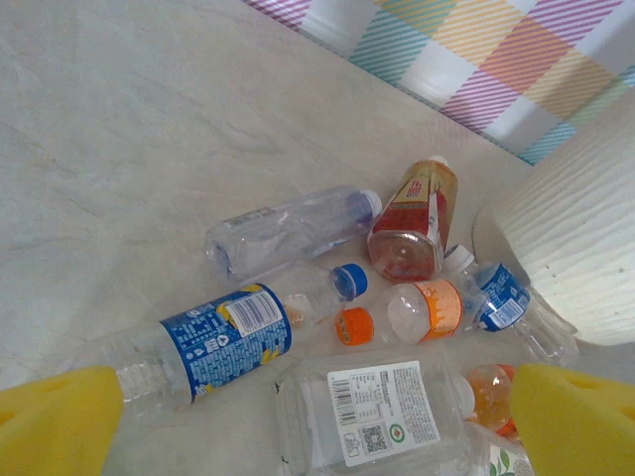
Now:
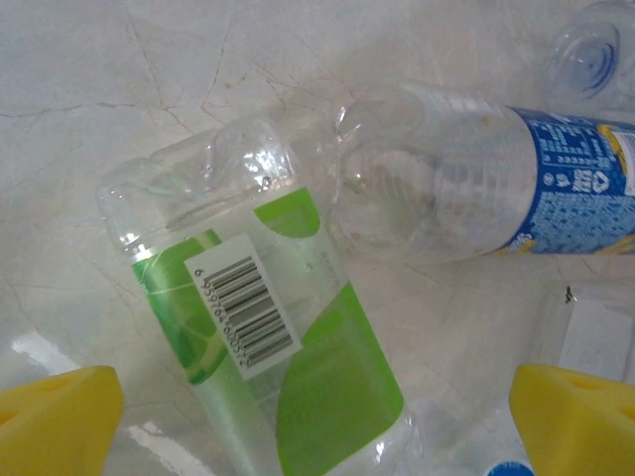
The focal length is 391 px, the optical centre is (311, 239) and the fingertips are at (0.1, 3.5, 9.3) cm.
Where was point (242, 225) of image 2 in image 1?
out of view
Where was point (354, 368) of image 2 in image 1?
out of view
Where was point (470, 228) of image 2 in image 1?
[161, 402]
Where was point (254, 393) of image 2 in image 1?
out of view
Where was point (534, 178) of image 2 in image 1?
[180, 360]
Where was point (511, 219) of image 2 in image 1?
[183, 384]
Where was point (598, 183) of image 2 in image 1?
[222, 341]
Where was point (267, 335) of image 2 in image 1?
out of view
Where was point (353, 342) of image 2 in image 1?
out of view
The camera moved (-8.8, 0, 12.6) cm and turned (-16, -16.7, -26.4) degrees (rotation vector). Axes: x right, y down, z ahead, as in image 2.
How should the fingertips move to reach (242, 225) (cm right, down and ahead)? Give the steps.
Same point in image 1: out of view, so can't triangulate
Depth by eye ≈ 9.9 cm
Right of the camera = (x − centre x) × depth ÷ focal length = (242 − 311) × 9.9 ÷ 391 = -1.7 cm
Down from the camera = (y − centre y) × depth ÷ focal length = (225 − 239) × 9.9 ÷ 391 = -0.4 cm
Offset = (right, down, depth) − fingertips = (-1.7, -0.4, 9.9) − (0.1, 3.5, 9.3) = (-1.8, -3.9, 0.6) cm
Between the fingers? no
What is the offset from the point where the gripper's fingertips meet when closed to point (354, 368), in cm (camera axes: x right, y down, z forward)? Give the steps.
Same point in image 1: out of view, so can't triangulate
Depth by eye ≈ 10.6 cm
Right of the camera = (x − centre x) × depth ÷ focal length = (354 − 311) × 10.6 ÷ 391 = 1.2 cm
Down from the camera = (y − centre y) × depth ÷ focal length = (368 − 239) × 10.6 ÷ 391 = 3.5 cm
Offset = (right, down, depth) − fingertips = (1.2, 3.5, 10.6) − (0.1, 3.5, 9.3) = (1.1, 0.0, 1.3) cm
Between the fingers? maybe
